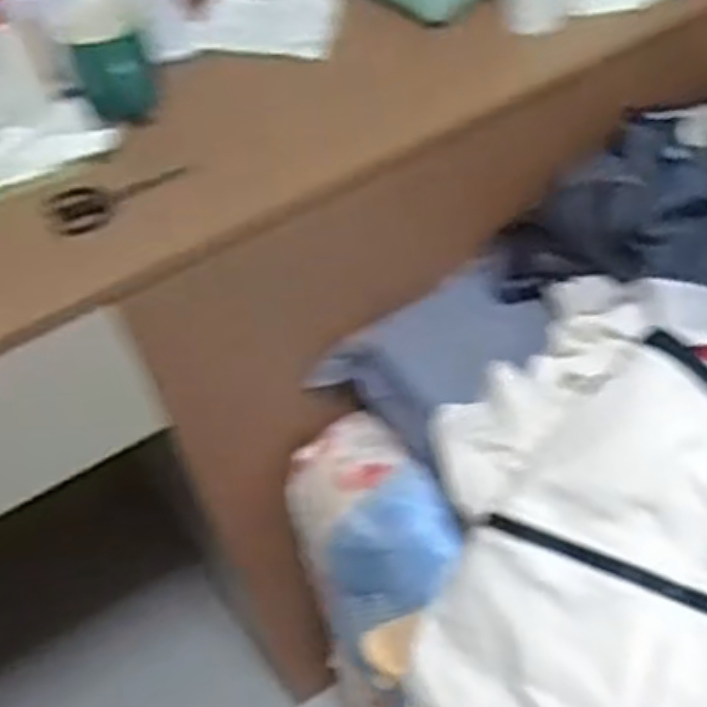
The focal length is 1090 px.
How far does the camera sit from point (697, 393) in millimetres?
830

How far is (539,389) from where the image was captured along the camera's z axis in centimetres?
97.3

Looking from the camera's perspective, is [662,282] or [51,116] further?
[51,116]

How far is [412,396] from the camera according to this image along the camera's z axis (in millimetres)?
1064

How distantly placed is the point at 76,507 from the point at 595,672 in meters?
0.967

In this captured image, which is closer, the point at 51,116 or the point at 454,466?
the point at 454,466

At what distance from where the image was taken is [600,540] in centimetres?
83.0

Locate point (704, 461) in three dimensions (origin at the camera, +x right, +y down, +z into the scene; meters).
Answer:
(0.272, 0.083, 0.815)

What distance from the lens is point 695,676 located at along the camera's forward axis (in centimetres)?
76.8

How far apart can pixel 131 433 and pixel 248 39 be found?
0.426m

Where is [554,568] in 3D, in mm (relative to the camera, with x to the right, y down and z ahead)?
(158, 170, 838)

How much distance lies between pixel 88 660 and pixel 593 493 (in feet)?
3.272

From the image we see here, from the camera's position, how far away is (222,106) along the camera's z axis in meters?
1.157

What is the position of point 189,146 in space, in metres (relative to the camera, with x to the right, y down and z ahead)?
(-0.153, -0.195, 1.124)

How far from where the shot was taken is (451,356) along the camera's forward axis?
3.551 feet

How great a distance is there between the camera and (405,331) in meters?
1.133

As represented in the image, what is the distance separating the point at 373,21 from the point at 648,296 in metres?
0.450

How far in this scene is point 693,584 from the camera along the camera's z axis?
788 mm

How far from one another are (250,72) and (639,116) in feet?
1.308

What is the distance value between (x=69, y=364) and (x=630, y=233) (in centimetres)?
52.4
